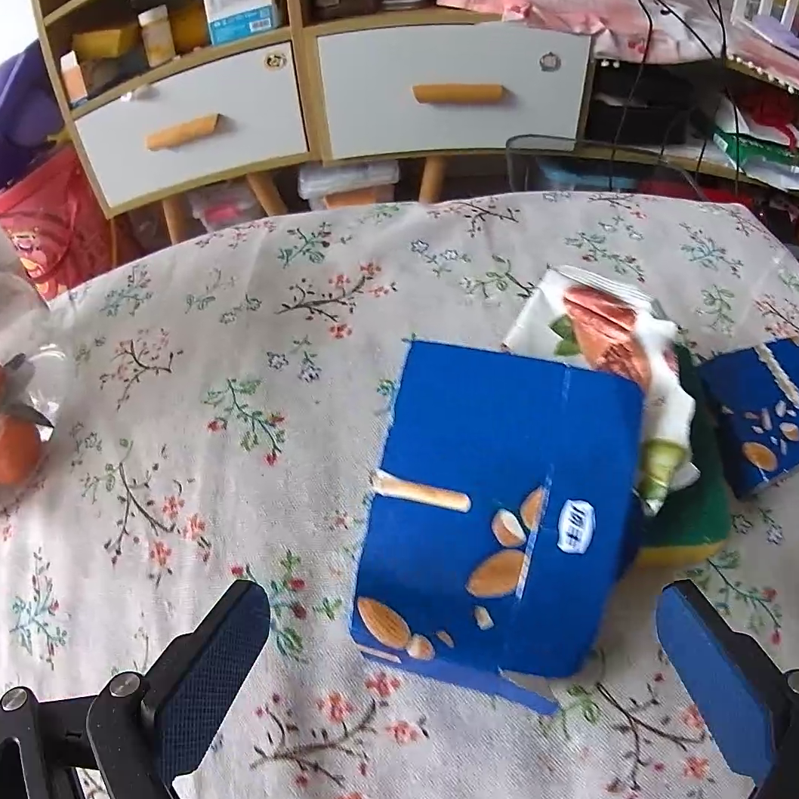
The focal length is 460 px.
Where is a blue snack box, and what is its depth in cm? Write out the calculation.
Location: (503, 507)
Endpoints: (374, 496), (628, 555)
Size in pixels = √((628 − 374)² + (555 − 496)²) = 261 px
Real size ≈ 7.5 cm
Depth = focal length × real size / size in pixels = 460 × 7.5 / 261 = 13.2 cm
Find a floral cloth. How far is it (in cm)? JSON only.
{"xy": [217, 442], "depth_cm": 18.4}
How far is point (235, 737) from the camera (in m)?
0.126
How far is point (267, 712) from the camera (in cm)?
13.2
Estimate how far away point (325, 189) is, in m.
0.657
